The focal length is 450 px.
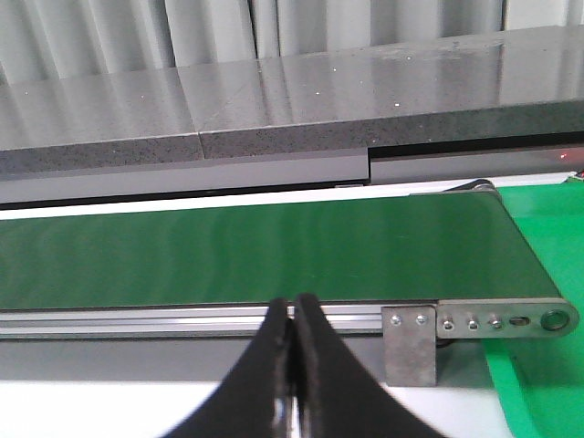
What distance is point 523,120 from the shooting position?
540mm

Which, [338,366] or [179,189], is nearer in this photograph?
[338,366]

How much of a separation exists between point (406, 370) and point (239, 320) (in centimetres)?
12.0

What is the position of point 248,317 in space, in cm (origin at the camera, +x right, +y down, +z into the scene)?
(-2.8, 7.4, 30.7)

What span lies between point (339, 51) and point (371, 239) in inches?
32.01

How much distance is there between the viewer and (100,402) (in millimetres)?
337

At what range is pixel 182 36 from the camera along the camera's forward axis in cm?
114.0

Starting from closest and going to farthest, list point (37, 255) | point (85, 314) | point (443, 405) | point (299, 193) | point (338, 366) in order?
point (338, 366), point (443, 405), point (85, 314), point (37, 255), point (299, 193)

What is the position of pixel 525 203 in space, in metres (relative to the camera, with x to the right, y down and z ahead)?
(0.251, -0.005, 0.481)

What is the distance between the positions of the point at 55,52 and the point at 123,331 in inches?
43.35

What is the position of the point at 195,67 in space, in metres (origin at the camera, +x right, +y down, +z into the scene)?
(-0.228, -0.346, 1.104)

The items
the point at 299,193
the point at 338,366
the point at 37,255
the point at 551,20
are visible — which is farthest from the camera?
the point at 551,20

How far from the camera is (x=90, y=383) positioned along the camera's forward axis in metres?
0.35

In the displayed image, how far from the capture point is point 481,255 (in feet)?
1.05

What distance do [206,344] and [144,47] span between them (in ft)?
3.30

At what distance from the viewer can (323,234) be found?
0.38 meters

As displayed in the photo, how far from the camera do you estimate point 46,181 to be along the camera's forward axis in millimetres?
690

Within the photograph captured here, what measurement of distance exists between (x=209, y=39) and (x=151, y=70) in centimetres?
16.6

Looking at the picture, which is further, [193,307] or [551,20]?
[551,20]

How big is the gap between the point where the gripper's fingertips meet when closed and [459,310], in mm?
196

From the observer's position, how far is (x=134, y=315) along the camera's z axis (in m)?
0.32

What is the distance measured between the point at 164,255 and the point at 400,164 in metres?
0.35

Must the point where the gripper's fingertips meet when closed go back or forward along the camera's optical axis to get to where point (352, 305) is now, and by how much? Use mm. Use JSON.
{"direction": "forward", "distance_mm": 178}

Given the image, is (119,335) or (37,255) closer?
(119,335)

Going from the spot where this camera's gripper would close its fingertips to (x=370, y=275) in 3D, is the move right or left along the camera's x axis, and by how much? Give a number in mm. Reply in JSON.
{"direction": "right", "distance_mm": 54}

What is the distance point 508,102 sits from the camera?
21.56 inches

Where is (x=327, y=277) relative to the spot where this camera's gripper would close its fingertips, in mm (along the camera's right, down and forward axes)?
(24, 18, 206)
